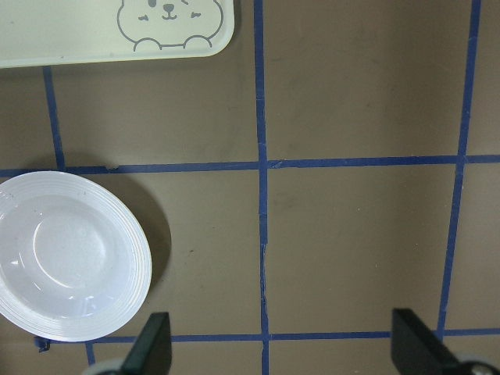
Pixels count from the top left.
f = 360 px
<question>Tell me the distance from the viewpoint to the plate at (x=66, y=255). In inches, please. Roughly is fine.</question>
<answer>18 inches</answer>
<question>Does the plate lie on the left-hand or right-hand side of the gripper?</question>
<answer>left</answer>
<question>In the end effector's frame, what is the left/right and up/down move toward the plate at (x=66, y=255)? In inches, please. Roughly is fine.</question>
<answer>10 inches to the left, 2 inches down</answer>
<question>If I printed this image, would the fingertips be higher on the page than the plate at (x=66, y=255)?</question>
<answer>no</answer>
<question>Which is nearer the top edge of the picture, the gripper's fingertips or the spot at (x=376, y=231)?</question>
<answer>the spot at (x=376, y=231)</answer>
